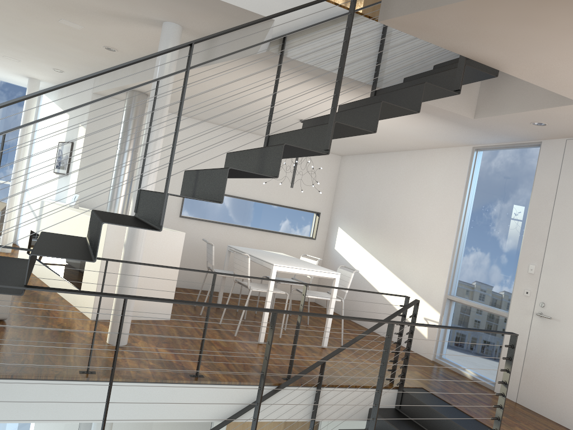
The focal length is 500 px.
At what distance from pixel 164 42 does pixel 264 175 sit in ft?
6.17

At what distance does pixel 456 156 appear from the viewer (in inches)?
202

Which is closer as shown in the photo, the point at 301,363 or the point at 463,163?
the point at 301,363

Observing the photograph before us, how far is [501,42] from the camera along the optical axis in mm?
2467

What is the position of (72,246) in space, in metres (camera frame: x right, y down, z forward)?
(-1.03, 0.09, 2.39)

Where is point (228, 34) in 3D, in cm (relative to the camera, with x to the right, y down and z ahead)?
(-43, -142, 365)

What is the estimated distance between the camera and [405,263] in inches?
221

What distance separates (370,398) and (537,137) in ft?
8.42

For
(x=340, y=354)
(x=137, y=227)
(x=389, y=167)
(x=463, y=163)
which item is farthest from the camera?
(x=389, y=167)

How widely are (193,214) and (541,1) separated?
17.0 ft

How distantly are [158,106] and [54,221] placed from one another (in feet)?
8.06

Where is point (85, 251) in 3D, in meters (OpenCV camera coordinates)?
(-0.93, 0.11, 2.30)

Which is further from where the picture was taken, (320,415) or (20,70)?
(20,70)

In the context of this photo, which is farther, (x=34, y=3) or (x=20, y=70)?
(x=20, y=70)

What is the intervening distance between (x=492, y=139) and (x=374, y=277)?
2.27m

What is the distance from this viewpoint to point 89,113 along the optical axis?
5.90 m

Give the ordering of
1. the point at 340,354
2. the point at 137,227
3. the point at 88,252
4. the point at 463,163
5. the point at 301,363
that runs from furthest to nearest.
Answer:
the point at 463,163
the point at 340,354
the point at 301,363
the point at 88,252
the point at 137,227

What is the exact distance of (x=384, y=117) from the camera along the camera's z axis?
288 centimetres

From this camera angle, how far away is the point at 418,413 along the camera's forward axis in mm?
3674

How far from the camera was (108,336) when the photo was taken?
12.1ft

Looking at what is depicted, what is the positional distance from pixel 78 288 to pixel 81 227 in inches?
22.6

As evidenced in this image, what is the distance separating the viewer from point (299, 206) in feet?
23.4

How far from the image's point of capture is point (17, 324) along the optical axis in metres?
3.74
